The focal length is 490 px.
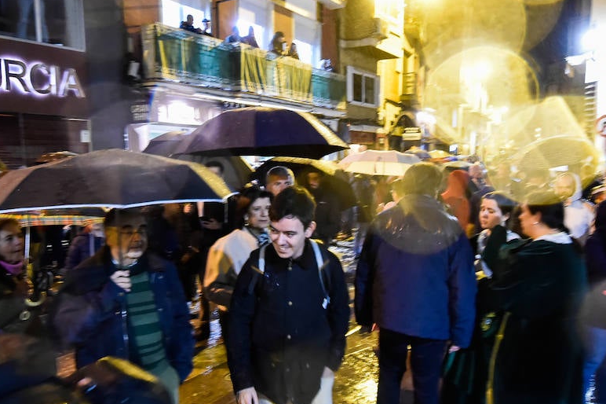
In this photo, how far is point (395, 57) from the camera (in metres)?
26.0

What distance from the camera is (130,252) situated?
2956 millimetres

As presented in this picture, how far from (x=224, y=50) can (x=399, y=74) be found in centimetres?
1545

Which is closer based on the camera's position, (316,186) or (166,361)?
(166,361)

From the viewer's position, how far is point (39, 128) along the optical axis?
37.6 feet

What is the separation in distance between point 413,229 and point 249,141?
2614mm

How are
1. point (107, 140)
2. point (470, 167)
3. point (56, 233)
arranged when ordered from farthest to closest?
point (107, 140)
point (470, 167)
point (56, 233)

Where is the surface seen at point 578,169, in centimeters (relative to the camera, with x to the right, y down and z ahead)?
(1015, -119, 1740)

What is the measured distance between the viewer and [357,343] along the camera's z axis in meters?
5.88

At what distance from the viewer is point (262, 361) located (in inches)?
110

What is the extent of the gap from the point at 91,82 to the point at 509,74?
48.1 m

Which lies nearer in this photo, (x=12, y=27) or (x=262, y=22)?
(x=12, y=27)

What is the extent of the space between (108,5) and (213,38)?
2859 mm

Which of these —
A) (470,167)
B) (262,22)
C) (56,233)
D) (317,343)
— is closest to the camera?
(317,343)

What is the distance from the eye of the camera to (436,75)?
1539 inches

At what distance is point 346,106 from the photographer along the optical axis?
73.4ft

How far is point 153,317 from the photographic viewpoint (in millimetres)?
3026

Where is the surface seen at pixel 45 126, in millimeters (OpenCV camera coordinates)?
(-5682, -1662, 11592)

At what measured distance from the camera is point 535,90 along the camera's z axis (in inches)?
1942

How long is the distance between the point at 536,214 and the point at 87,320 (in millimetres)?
2716

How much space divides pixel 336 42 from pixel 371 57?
2.75 m

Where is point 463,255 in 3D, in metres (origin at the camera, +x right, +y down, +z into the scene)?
(1.11, 0.37, 3.28)

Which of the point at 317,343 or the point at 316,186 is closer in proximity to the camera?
the point at 317,343
